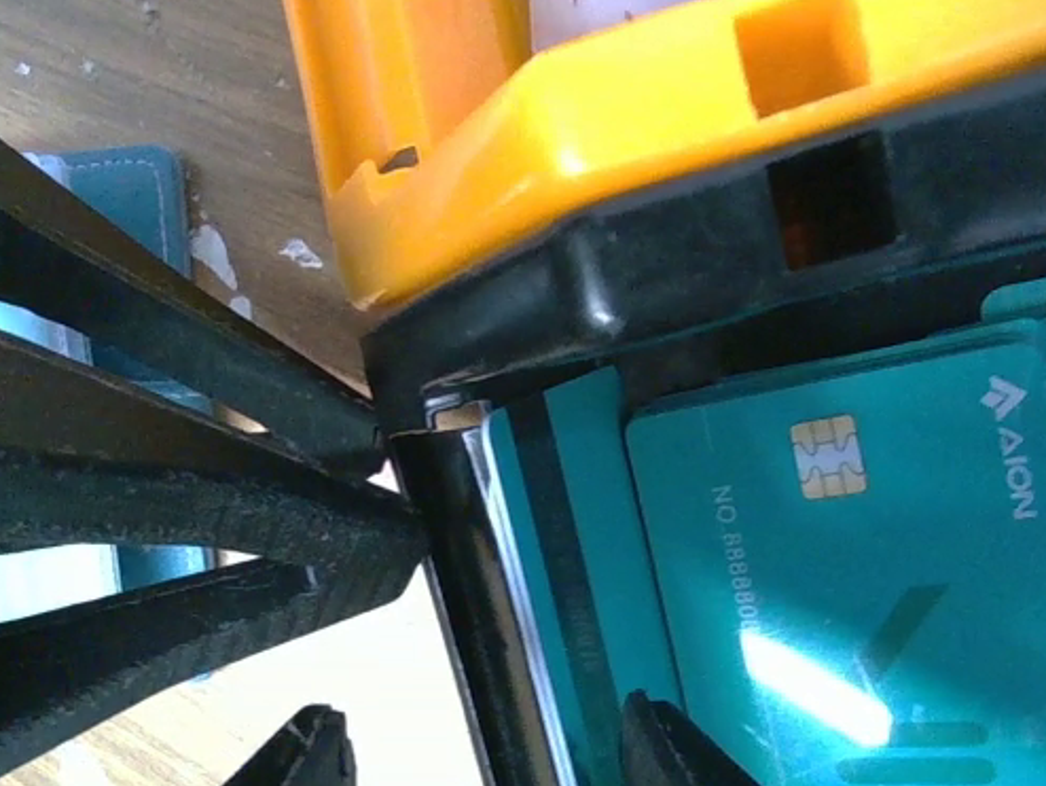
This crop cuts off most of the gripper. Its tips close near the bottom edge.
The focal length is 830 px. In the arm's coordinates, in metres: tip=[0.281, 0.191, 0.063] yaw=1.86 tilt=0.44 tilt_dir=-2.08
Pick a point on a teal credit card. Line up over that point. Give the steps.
Teal credit card: pixel (869, 532)
Going straight down, the gripper lands at: (499, 731)
Offset right in the image ≈ 0.044 m
Offset up in the image ≈ 0.020 m
Image right, in the arm's axes = (cos(yaw), sin(yaw)) = (cos(1.86), sin(1.86)) = (-0.285, 0.958)
Image up, in the arm's axes = (-sin(yaw), cos(yaw)) = (-0.958, -0.285)
Move = offset right × image right + offset up × image up = 0.044 × (-0.285, 0.958) + 0.020 × (-0.958, -0.285) = (-0.032, 0.036) m
Goal = tip + move = (0.281, 0.191) + (-0.032, 0.036) = (0.249, 0.227) m
Distance to move = √((-0.032)² + 0.036²) = 0.048 m
Already lined up (within 0.02 m)? 0.048 ≥ 0.02, so no
